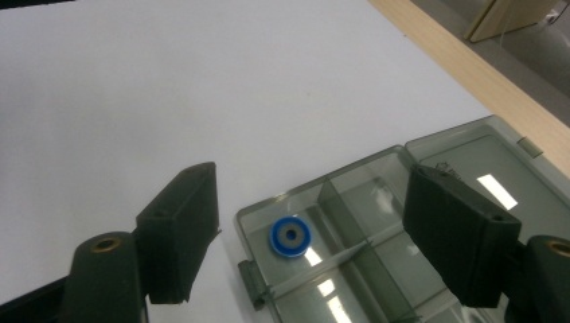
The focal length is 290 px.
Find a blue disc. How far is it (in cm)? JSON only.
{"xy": [289, 233], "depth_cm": 20.9}
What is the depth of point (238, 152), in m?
0.25
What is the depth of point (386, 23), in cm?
37.7
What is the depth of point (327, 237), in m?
0.21
